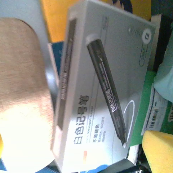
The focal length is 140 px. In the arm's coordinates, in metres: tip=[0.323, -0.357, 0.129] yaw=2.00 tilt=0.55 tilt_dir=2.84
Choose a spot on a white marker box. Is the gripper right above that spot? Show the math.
White marker box: pixel (104, 90)
Going straight down, the gripper lands at: (55, 121)
Error right in the picture ≈ 0.037 m
Error up in the picture ≈ 0.029 m
Picture right, in the arm's axes = (cos(yaw), sin(yaw)) = (cos(2.00), sin(2.00)) = (-0.416, 0.909)
Picture up, in the arm's axes = (-sin(yaw), cos(yaw)) = (-0.909, -0.416)
Move = error right · picture right + error up · picture up = 0.037 · (-0.416, 0.909) + 0.029 · (-0.909, -0.416) = (-0.042, 0.022) m
Target = tip + move = (0.323, -0.357) + (-0.042, 0.022) = (0.281, -0.335) m
Distance to move = √((-0.042)² + 0.022²) = 0.047 m
Lined up (within 0.02 m)? 0.047 ≥ 0.02, so no
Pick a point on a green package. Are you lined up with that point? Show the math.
Green package: pixel (149, 104)
Going straight down, the gripper lands at: (55, 121)
Error right in the picture ≈ 0.113 m
Error up in the picture ≈ 0.007 m
Picture right, in the arm's axes = (cos(yaw), sin(yaw)) = (cos(2.00), sin(2.00)) = (-0.416, 0.909)
Picture up, in the arm's axes = (-sin(yaw), cos(yaw)) = (-0.909, -0.416)
Move = error right · picture right + error up · picture up = 0.113 · (-0.416, 0.909) + 0.007 · (-0.909, -0.416) = (-0.053, 0.100) m
Target = tip + move = (0.323, -0.357) + (-0.053, 0.100) = (0.270, -0.257) m
Distance to move = √((-0.053)² + 0.100²) = 0.113 m
Lined up (within 0.02 m)? 0.113 ≥ 0.02, so no
